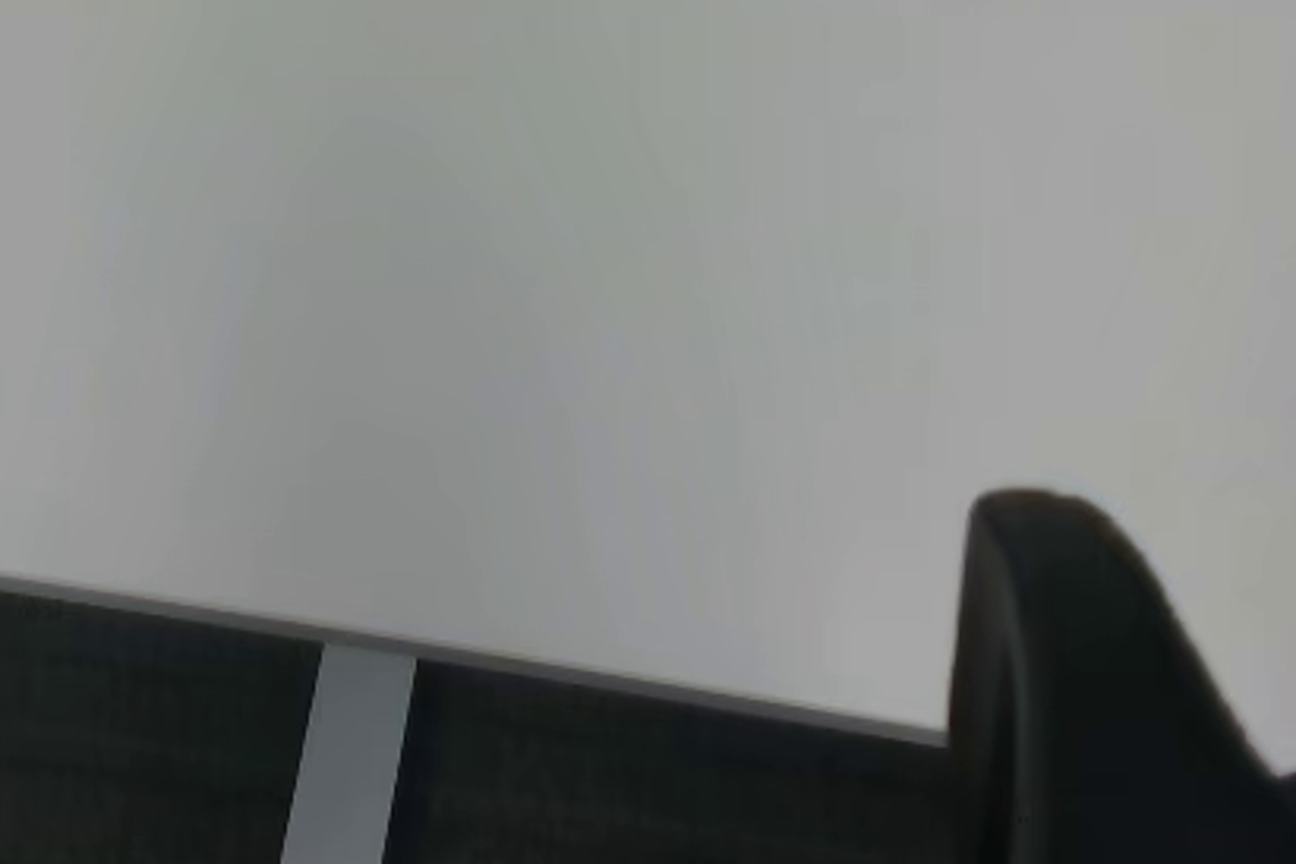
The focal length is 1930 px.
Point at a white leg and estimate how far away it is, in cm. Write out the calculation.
Location: (342, 799)
Endpoints: (299, 780), (392, 797)
Span in the image = √((392 − 299)² + (797 − 780)²) = 95 px
Actual span ≈ 5.5 cm
Depth = focal length × actual span / span in the image = 1930 × 5.5 / 95 = 111.7 cm
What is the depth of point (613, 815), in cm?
112.7
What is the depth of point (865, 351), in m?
0.504
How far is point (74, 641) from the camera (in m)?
1.191
